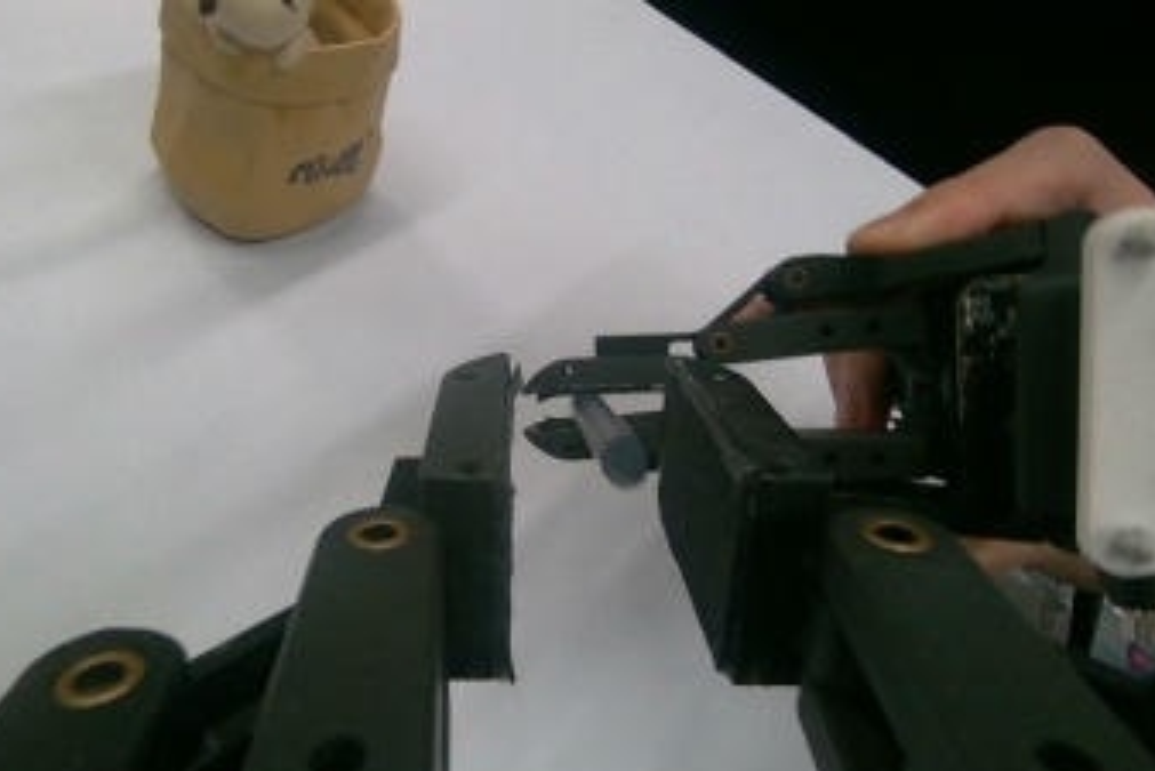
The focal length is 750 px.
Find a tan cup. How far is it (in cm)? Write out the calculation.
Location: (275, 131)
Endpoints: (152, 121), (382, 121)
Size in the image = 382 - 152 = 230 px
Physical size: about 8.0 cm
Distance = focal length * physical size / size in the image = 750 * 8.0 / 230 = 26.1 cm
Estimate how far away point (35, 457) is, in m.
0.212
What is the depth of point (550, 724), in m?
0.213
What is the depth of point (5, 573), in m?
0.193
